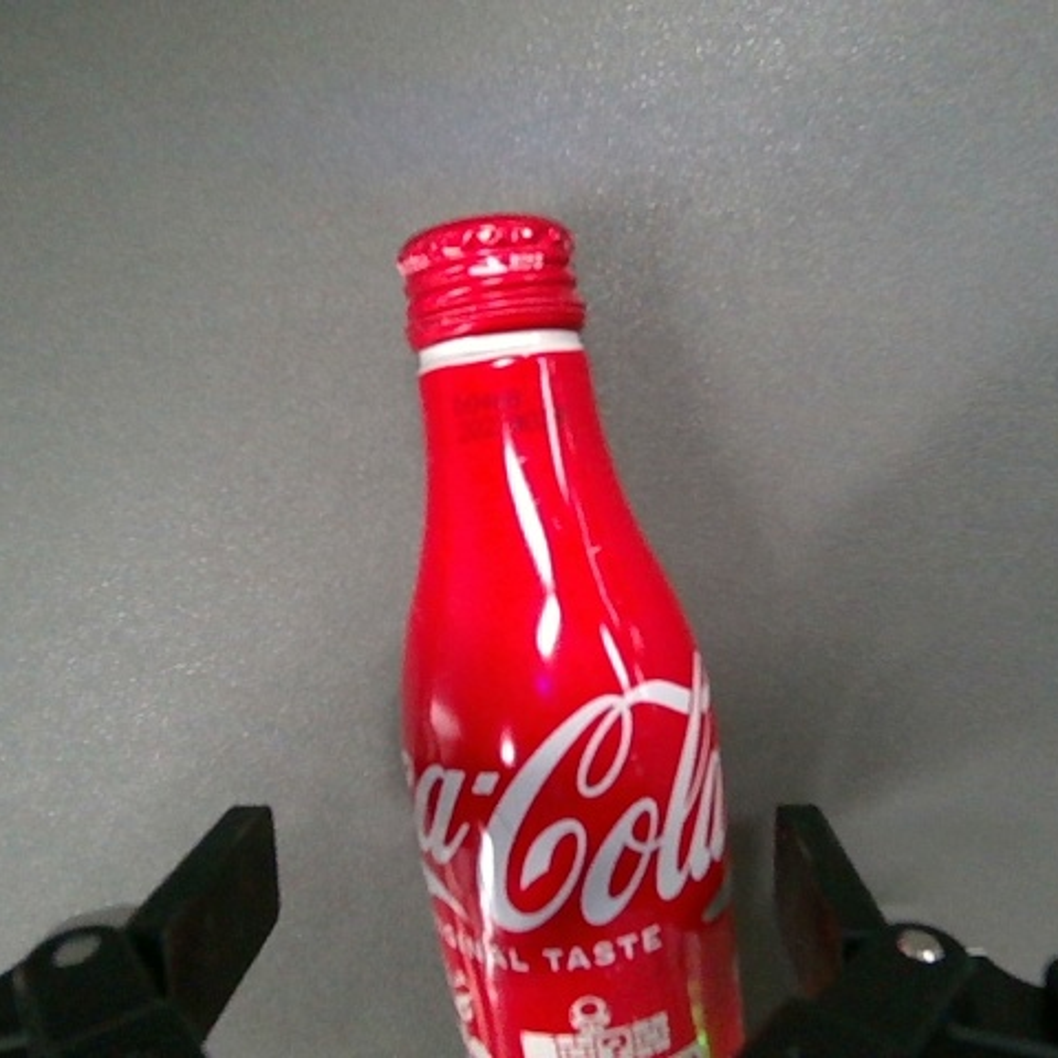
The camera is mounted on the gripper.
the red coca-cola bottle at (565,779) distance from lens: 12 cm
